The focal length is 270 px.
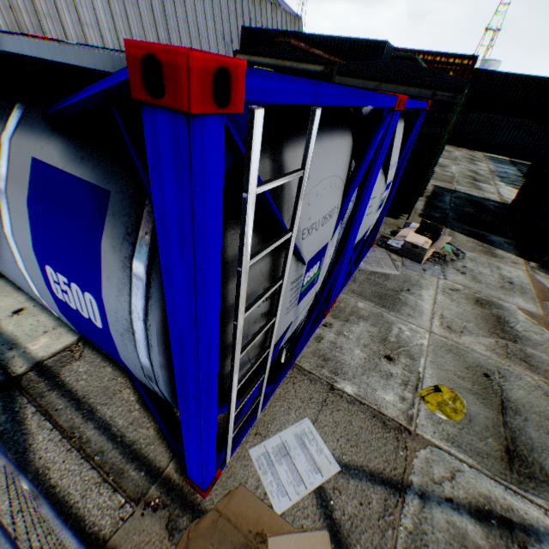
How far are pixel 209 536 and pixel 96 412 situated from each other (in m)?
1.60

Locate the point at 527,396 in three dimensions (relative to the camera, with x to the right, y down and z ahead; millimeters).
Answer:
(3394, 1642, 3688)

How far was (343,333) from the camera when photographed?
4184 mm

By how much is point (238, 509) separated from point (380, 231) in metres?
6.88

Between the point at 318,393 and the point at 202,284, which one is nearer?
the point at 202,284

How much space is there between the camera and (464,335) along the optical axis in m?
4.51

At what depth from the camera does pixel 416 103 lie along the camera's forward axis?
381cm

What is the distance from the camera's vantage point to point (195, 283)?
1.03m

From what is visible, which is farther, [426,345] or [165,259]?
[426,345]

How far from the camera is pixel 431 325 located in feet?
15.1

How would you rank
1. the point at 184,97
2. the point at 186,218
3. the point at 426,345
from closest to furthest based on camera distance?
1. the point at 184,97
2. the point at 186,218
3. the point at 426,345

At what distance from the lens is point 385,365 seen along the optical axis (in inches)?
149

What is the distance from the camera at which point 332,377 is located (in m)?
3.52

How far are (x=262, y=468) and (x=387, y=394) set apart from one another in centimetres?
177

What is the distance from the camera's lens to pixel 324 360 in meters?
3.72

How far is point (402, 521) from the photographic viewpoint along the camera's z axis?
2.42m

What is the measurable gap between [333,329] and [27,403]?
12.2ft

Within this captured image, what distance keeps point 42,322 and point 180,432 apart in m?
2.51

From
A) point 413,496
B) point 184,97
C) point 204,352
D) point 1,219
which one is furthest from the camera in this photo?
point 413,496

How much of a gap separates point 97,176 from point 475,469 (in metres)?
4.20

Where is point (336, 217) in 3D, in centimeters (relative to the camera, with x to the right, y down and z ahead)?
(59, -54, 258)

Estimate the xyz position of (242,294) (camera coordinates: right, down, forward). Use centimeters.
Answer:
(-16, 10, 135)

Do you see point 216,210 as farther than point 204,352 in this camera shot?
No
